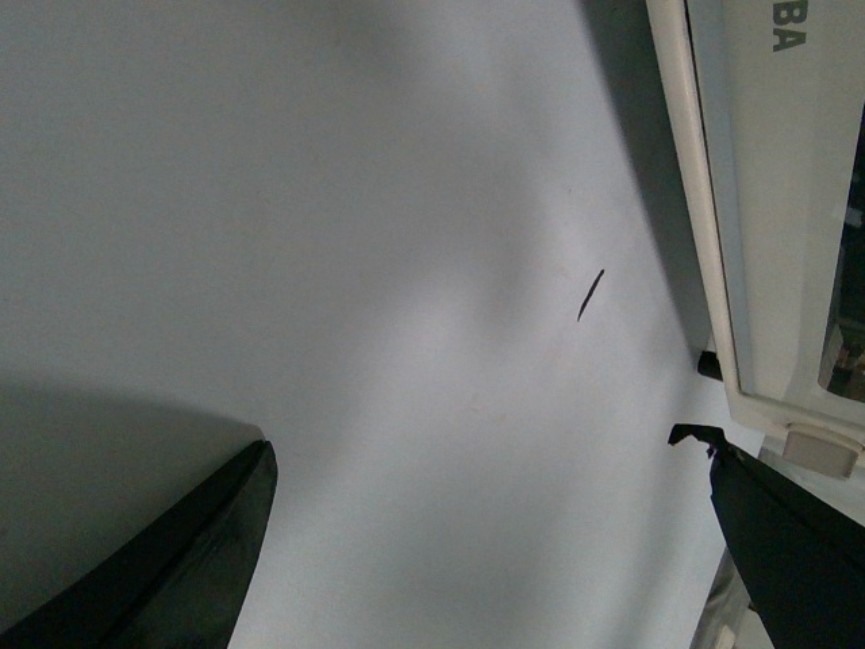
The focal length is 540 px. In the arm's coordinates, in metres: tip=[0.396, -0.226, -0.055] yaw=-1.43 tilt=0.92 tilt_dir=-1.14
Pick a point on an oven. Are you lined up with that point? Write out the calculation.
Oven: pixel (784, 203)
Going straight down, the gripper lands at: (369, 403)
Offset right in the image ≈ 0.108 m
Offset up in the image ≈ 0.043 m
Image right, in the arm's axes = (cos(yaw), sin(yaw)) = (cos(-1.43), sin(-1.43)) = (0.140, -0.990)
Image up, in the arm's axes = (-sin(yaw), cos(yaw)) = (0.990, 0.140)
Move = offset right · image right + offset up · image up = 0.108 · (0.140, -0.990) + 0.043 · (0.990, 0.140) = (0.058, -0.101) m
New position = tip + move = (0.396, -0.226) + (0.058, -0.101) = (0.454, -0.327) m
Length of the move = √(0.058² + (-0.101)²) = 0.116 m
Lined up (within 0.02 m)? 0.116 ≥ 0.02, so no
